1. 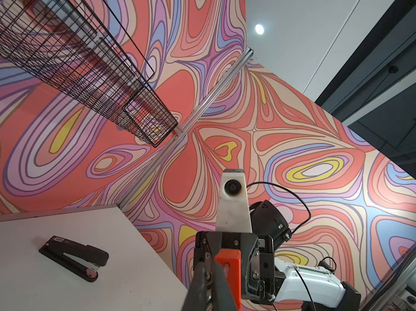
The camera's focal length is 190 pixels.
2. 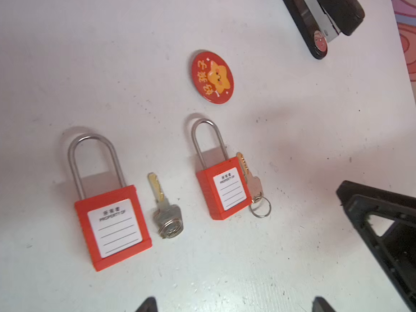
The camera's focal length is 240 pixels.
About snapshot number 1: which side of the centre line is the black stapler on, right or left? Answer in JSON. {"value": "left"}
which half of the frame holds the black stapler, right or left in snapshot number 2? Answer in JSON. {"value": "right"}
